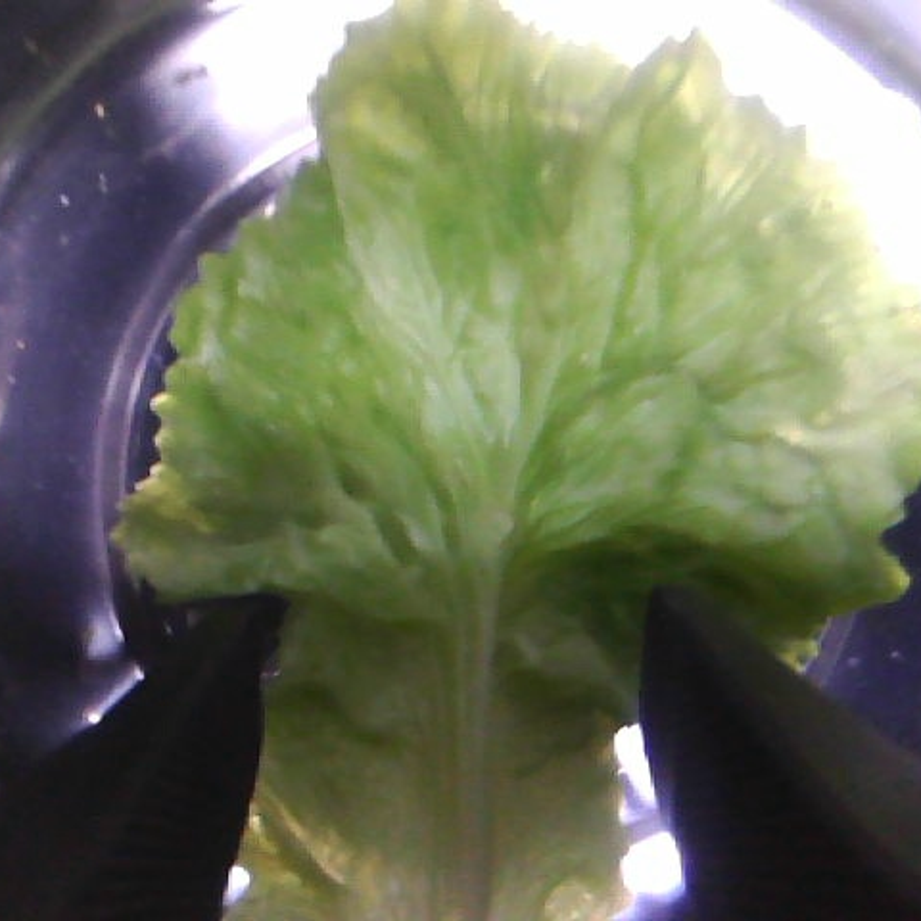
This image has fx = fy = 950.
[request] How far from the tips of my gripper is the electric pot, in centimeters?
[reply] 10.3
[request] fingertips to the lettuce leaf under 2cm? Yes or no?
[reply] No
